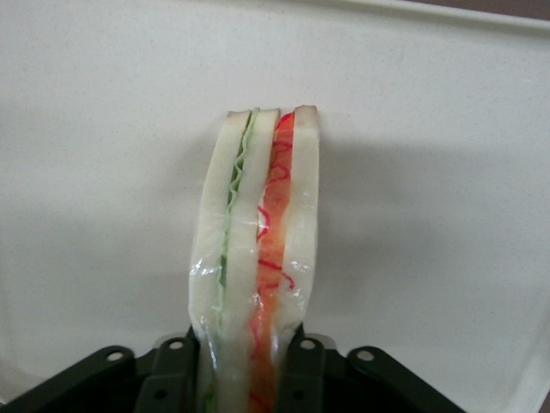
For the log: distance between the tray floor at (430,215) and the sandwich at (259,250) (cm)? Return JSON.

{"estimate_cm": 11.7}

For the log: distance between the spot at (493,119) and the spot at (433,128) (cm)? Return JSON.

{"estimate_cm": 3.2}

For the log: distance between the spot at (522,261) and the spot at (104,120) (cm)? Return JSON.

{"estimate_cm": 25.6}

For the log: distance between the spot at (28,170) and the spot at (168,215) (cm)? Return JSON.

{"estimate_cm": 7.7}

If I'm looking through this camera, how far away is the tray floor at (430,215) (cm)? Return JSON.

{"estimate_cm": 19.3}

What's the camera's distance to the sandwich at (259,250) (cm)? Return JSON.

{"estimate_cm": 12.7}

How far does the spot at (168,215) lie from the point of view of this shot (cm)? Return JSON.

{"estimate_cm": 19.0}

